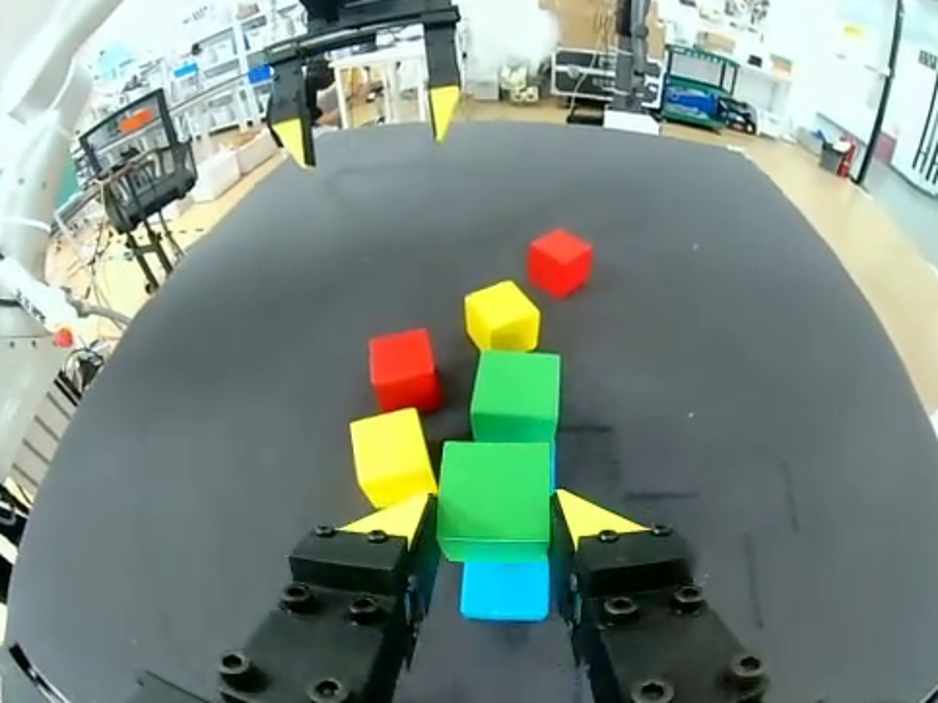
Suppose both were swapped for identical balls at the same spots. Which ball would appear tinier, the green cube @ (492,482) or the yellow cube @ (389,443)?
(1) the yellow cube
(2) the green cube
(1)
Which would a tape measure from the camera show a bigger reading for, the green cube @ (492,482) or the red cube @ (562,259)?
(1) the green cube
(2) the red cube
(2)
Which is horizontally closer to the right edge of the image, the red cube @ (562,259) or the yellow cube @ (389,443)?
(1) the red cube
(2) the yellow cube
(1)
Horizontally speaking, is the red cube @ (562,259) between the yellow cube @ (389,443) and the right edge of the image?
(1) yes
(2) no
(1)
